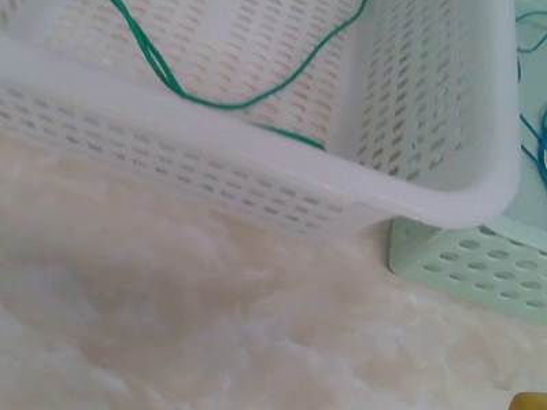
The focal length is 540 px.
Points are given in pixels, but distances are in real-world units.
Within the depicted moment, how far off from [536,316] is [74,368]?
23.5 cm

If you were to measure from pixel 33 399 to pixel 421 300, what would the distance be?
196 millimetres

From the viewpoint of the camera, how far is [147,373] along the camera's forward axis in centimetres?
22.7

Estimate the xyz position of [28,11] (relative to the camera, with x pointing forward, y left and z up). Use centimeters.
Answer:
(28.9, 13.5, 10.7)

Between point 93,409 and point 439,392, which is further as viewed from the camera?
point 439,392

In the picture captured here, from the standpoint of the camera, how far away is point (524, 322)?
305mm

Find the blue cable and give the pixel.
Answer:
[544,152]

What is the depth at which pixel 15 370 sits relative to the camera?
210 millimetres

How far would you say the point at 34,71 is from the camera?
16.1cm

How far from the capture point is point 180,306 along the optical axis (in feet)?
0.81

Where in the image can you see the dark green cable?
(152, 58)

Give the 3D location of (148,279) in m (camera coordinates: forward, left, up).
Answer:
(0.249, 0.059, -0.035)

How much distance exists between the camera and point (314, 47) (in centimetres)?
34.5

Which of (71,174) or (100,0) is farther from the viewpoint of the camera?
(100,0)

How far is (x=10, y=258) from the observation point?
0.23m

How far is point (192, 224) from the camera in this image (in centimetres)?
27.1

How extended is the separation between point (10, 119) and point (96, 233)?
64 millimetres

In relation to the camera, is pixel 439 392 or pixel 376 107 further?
pixel 376 107

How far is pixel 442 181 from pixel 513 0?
0.354ft
